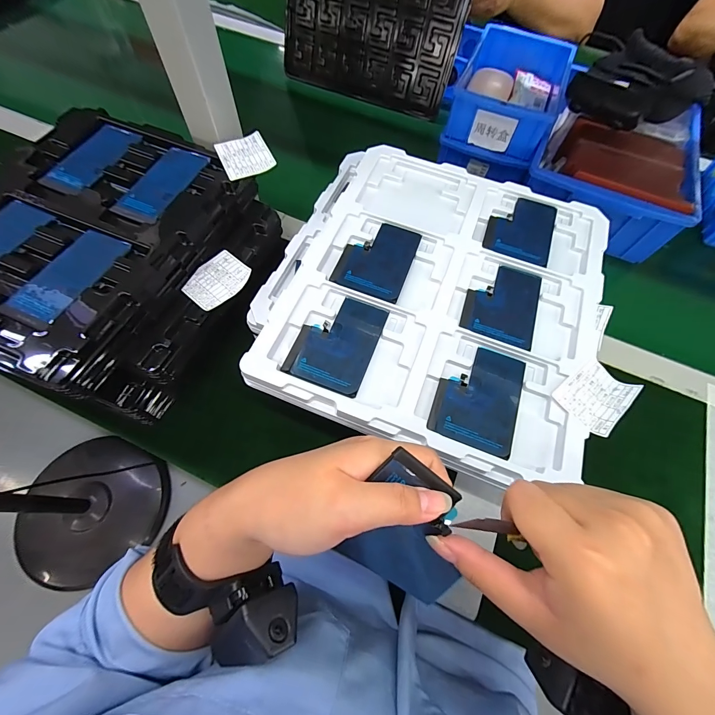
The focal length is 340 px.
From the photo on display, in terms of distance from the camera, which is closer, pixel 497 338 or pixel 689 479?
pixel 497 338

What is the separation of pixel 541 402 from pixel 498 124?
0.377 metres

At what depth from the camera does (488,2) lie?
63.9 centimetres

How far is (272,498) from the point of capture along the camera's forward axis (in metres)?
0.168

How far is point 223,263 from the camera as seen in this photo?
0.336 m

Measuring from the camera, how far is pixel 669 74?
0.437 meters

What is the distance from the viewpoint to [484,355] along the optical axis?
0.994ft

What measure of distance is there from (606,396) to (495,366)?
0.303 feet

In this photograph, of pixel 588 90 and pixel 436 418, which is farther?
pixel 588 90

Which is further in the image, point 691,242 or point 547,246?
point 691,242

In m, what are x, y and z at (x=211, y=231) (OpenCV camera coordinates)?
(-0.145, -0.125, 0.333)

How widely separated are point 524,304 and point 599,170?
0.932ft

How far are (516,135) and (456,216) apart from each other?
0.183 m

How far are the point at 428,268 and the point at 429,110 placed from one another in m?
0.434

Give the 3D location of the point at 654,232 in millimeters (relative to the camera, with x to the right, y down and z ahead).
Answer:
(377, -158, 426)

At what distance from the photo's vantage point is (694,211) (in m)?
0.394

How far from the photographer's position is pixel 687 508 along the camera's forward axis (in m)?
0.335

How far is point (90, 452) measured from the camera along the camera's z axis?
0.990 m

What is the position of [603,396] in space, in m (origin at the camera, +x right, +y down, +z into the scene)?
(0.207, 0.033, 0.283)

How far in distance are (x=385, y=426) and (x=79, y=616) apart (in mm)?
242

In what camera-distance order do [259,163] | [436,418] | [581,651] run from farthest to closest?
1. [259,163]
2. [436,418]
3. [581,651]

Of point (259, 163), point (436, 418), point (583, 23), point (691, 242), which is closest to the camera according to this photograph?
point (436, 418)

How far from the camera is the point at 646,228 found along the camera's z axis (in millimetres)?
428
